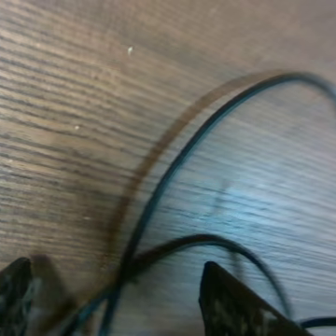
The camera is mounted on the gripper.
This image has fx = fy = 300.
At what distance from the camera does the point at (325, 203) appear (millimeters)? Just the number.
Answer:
160
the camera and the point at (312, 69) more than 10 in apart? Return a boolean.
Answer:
False
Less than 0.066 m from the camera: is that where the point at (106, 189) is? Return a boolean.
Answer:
False
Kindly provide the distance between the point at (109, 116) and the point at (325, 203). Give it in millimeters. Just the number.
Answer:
116
